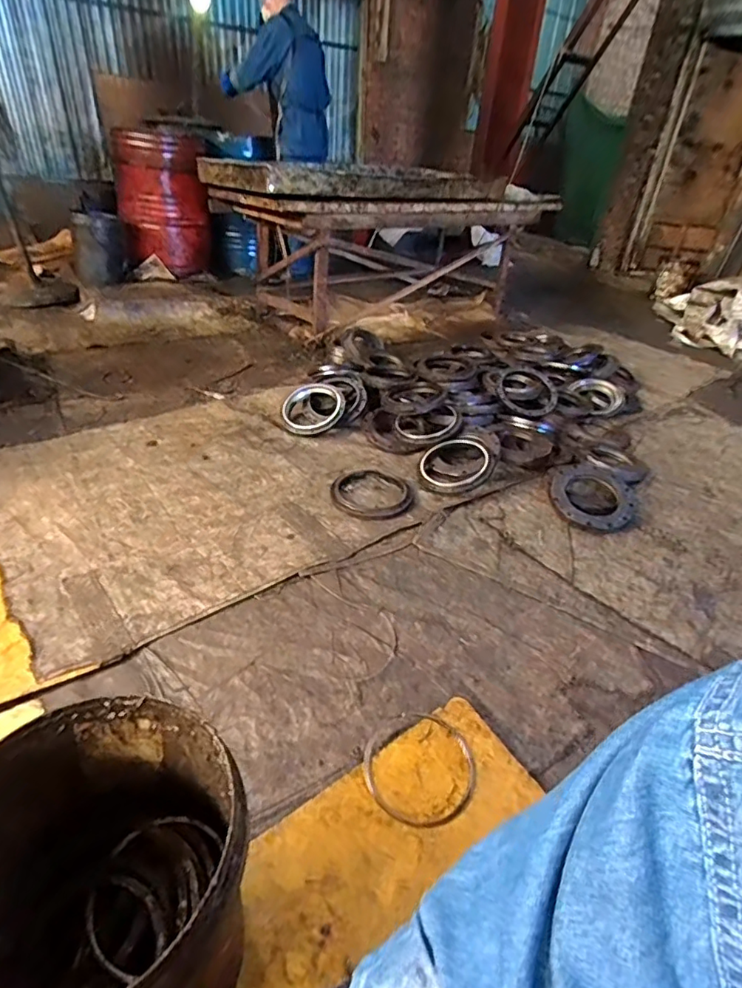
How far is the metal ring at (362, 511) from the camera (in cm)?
136.5
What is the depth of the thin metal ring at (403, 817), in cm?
85.5
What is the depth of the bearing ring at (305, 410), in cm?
158.8
